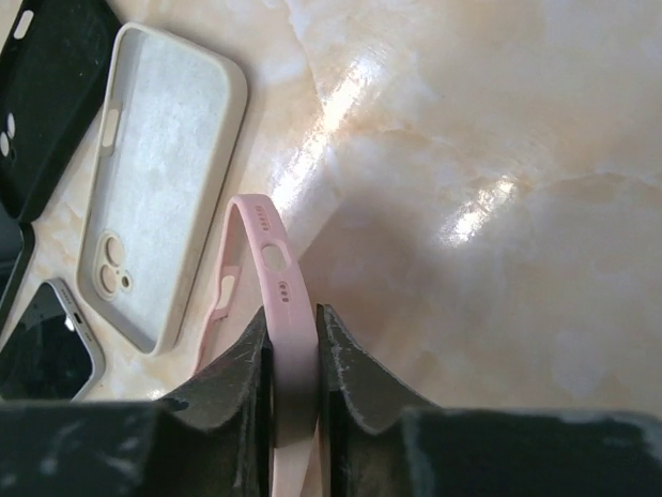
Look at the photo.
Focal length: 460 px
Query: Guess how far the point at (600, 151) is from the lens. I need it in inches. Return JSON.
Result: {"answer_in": 5}
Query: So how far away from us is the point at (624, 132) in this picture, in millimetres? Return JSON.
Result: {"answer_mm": 126}
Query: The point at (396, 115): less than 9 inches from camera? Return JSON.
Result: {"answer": true}
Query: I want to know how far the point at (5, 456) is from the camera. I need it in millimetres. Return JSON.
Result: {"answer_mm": 31}
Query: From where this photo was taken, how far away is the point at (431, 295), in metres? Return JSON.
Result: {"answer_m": 0.16}
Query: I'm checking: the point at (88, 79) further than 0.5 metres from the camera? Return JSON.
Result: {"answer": false}
